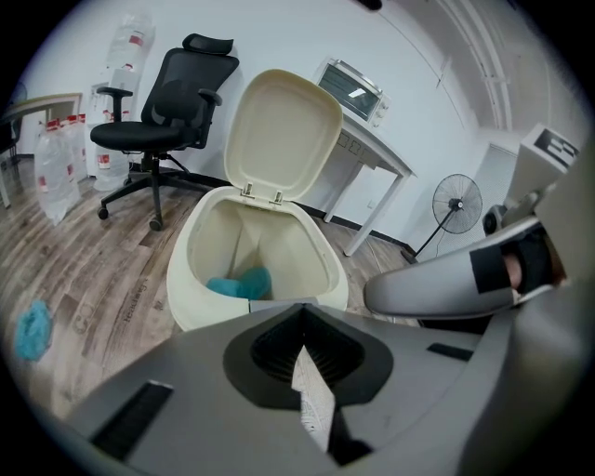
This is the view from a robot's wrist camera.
**Question:** How far away from the viewer does the point at (203, 132) sit in cm?
**Answer:** Around 52.8 cm

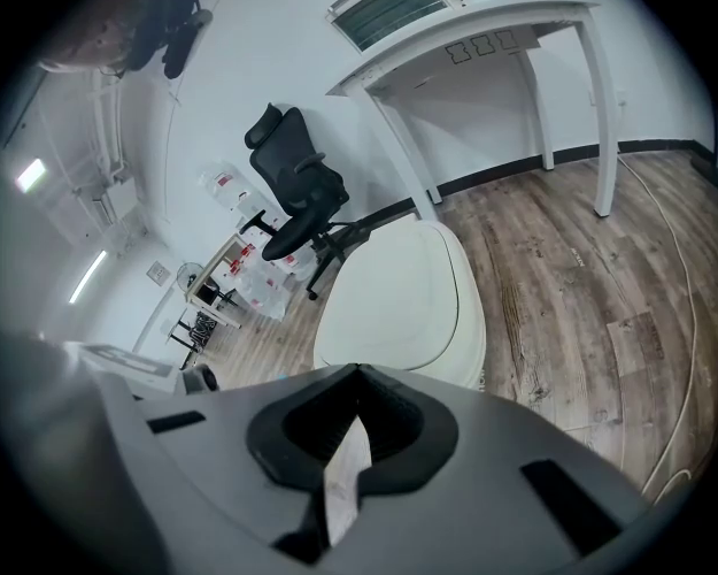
**Question:** How far away from the viewer does the lid located at (396, 298) sit in cm?
**Answer:** Around 19.7 cm

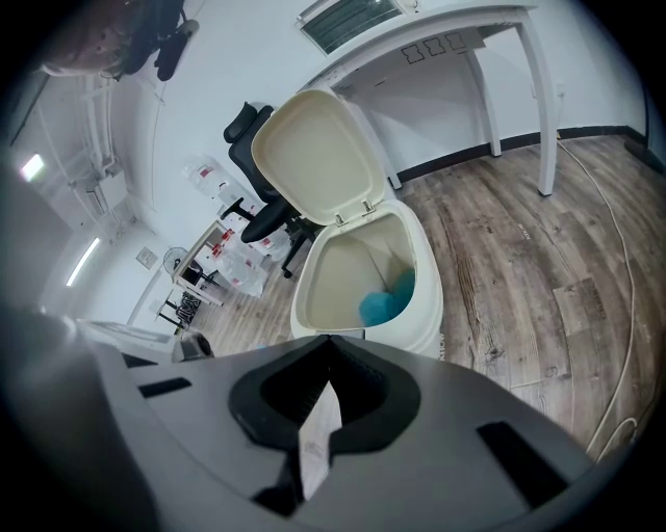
**Question:** How far away from the viewer does the point at (259, 122) sit in cm?
**Answer:** Around 80.5 cm

